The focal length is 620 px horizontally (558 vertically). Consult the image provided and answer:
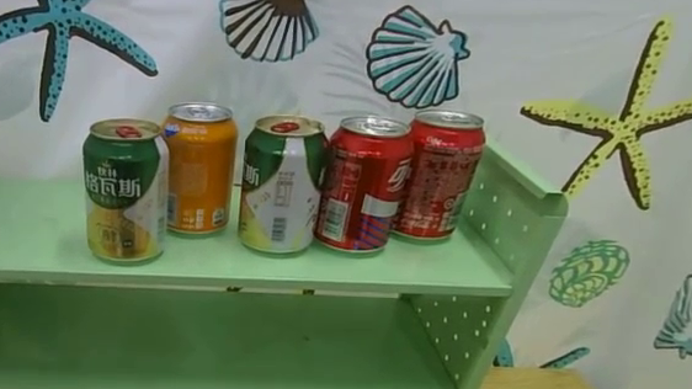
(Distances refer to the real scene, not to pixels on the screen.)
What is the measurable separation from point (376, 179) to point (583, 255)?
15.11 inches

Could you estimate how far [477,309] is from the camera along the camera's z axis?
0.607 meters

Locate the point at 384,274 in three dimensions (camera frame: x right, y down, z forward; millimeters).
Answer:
(32, 74, 538)

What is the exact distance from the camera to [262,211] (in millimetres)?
501

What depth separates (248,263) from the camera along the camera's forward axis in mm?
512

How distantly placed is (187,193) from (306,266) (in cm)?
12.1

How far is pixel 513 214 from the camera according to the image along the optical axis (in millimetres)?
574

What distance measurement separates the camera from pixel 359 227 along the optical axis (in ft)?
1.752

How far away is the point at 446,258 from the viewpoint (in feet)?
1.879

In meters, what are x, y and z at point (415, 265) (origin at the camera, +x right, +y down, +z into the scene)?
(0.058, 0.068, 0.556)

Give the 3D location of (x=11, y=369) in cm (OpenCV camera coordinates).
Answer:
(-31.7, 18.4, 52.7)

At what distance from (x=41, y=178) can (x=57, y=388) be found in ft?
0.793

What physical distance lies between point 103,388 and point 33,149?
0.279m

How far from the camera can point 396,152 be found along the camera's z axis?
0.516 meters

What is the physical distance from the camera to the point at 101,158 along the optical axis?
1.421ft

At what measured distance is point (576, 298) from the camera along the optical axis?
83.5 centimetres
